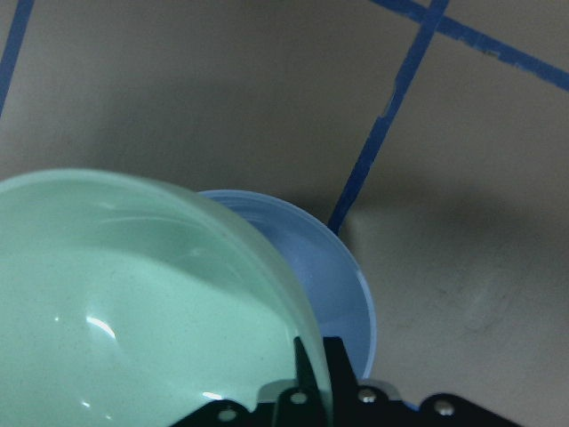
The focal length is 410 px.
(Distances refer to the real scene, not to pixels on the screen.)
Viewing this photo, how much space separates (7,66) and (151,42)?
0.320ft

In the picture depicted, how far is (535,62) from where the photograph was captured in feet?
0.817

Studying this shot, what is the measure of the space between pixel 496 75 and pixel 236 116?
16.2cm

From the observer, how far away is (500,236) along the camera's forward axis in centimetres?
26.8

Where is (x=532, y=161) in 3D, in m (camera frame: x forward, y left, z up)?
(0.259, -0.154, 0.034)

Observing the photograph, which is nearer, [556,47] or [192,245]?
[192,245]

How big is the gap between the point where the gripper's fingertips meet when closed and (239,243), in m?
0.056

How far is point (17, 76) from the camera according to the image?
0.268 metres

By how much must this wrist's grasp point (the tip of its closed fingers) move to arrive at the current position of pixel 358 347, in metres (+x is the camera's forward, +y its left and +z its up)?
(0.069, -0.027, -0.016)

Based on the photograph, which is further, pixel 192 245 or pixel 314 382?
pixel 192 245

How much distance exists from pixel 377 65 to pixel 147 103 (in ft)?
0.485

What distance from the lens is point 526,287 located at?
27.3cm

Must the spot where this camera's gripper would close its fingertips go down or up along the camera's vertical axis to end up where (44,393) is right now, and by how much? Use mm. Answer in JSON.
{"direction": "down", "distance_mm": 20}

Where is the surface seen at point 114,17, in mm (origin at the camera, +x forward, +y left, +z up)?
(258, 108, 124)

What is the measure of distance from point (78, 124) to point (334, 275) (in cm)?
19.3

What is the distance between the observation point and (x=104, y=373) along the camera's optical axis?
18.6cm

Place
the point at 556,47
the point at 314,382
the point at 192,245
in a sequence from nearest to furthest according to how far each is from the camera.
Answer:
1. the point at 314,382
2. the point at 192,245
3. the point at 556,47

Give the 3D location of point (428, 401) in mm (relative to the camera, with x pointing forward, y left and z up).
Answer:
(109, -37, -49)

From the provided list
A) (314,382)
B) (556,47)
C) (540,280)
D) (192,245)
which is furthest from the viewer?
(540,280)

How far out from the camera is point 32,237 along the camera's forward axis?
171 millimetres

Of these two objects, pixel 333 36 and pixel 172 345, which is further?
pixel 333 36

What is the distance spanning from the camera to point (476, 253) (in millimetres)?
271

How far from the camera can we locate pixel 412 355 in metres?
0.286

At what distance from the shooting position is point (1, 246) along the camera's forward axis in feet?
0.554

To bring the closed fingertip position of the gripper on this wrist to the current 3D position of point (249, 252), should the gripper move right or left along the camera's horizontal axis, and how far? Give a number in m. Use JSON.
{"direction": "left", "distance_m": 0.027}

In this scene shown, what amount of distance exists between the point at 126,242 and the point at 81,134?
13.4 cm

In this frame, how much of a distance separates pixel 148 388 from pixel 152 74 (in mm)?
186
